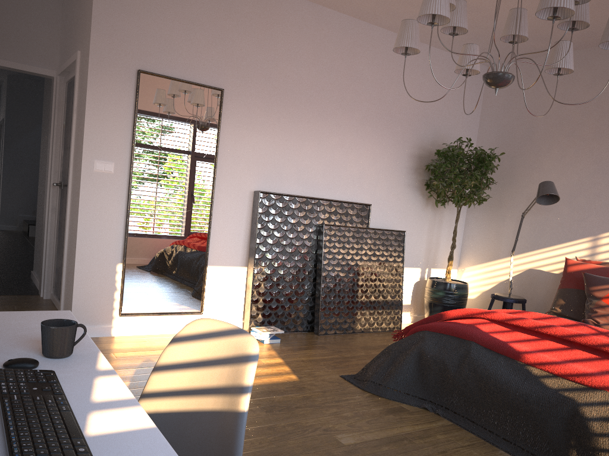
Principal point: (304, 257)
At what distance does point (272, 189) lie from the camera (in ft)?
15.2

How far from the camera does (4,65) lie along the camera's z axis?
463cm

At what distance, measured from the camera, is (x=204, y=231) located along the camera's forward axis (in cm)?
433

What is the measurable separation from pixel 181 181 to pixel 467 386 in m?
2.59

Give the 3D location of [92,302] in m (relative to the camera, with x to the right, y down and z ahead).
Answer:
(-1.59, 0.34, 3.94)

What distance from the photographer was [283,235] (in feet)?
15.2

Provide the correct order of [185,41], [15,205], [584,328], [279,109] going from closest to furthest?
1. [584,328]
2. [185,41]
3. [279,109]
4. [15,205]

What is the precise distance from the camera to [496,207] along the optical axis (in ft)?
18.7

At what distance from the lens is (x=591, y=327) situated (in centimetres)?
319

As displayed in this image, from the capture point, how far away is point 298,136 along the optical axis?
4691 mm

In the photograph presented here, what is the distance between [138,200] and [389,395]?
2.32 m

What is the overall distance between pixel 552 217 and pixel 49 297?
4929mm

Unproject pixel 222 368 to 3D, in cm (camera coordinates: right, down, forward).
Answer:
(-19, 26, 124)

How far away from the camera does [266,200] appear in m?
4.52

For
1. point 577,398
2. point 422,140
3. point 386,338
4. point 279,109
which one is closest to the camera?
point 577,398

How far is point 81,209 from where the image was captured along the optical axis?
12.5 ft

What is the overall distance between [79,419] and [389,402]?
2609 mm

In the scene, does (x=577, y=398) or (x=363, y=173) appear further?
(x=363, y=173)

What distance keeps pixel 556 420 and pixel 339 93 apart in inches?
132

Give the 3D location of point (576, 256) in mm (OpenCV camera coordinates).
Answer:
(2557, -7, 4949)

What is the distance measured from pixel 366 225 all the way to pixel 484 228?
154cm

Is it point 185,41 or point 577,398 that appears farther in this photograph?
point 185,41

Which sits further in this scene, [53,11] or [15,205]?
[15,205]
